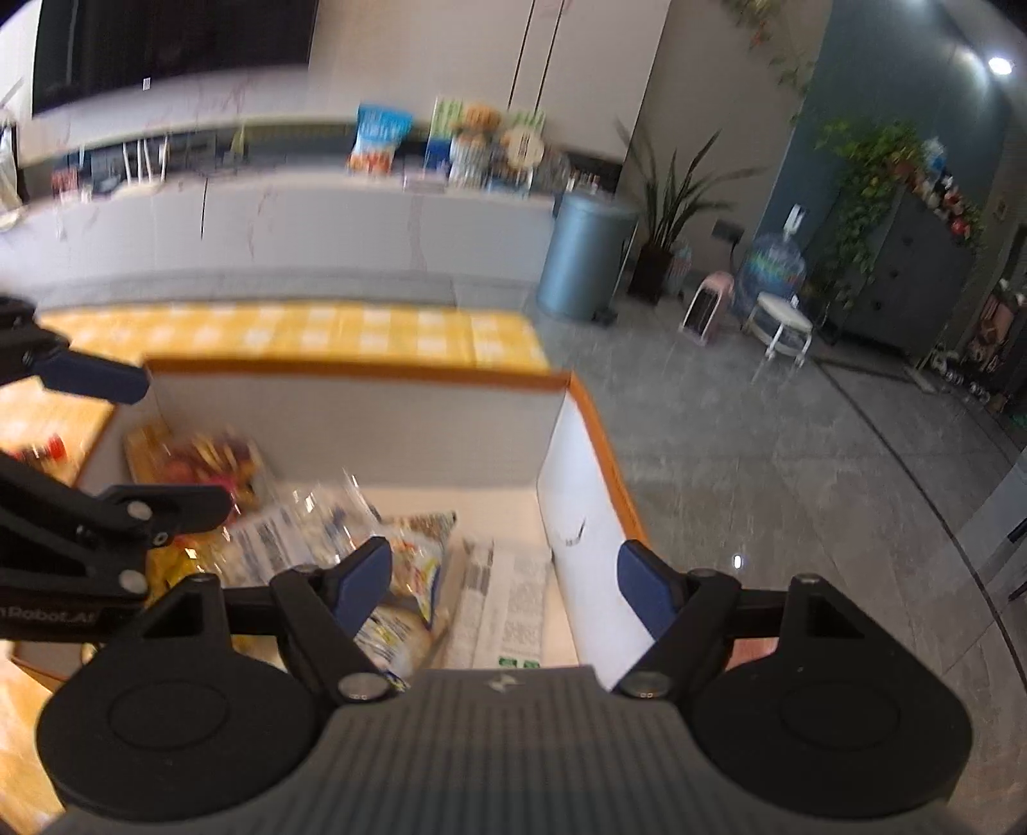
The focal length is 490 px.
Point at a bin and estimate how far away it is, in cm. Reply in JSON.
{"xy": [588, 257], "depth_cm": 137.4}
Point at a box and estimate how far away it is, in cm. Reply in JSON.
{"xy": [578, 476], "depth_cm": 29.9}
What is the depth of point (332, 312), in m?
0.516
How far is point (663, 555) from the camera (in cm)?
89.5
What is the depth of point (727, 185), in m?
1.690
